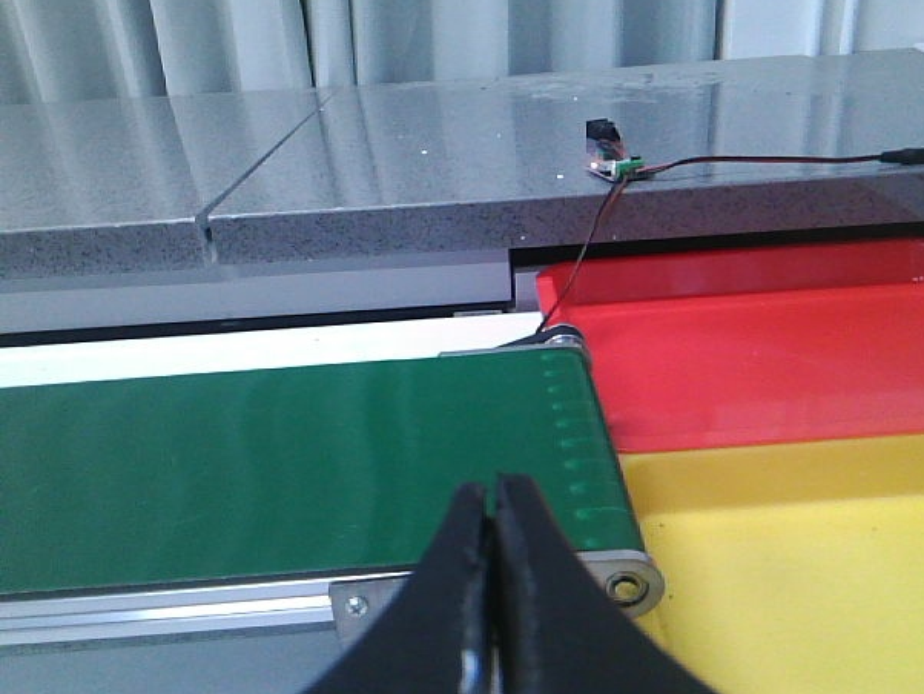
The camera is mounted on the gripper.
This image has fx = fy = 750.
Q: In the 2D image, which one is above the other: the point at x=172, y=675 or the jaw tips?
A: the jaw tips
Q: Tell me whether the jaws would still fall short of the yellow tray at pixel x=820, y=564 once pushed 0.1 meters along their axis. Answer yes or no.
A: yes
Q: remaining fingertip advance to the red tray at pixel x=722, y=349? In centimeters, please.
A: around 39.0 centimeters
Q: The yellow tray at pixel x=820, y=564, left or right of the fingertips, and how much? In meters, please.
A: 0.145 meters to the right
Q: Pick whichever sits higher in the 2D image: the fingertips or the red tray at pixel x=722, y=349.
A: the red tray at pixel x=722, y=349
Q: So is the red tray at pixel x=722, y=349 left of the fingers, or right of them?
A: right
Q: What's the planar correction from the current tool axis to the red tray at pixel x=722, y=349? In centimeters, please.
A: 15.7 centimeters to the right / 12.4 centimeters down
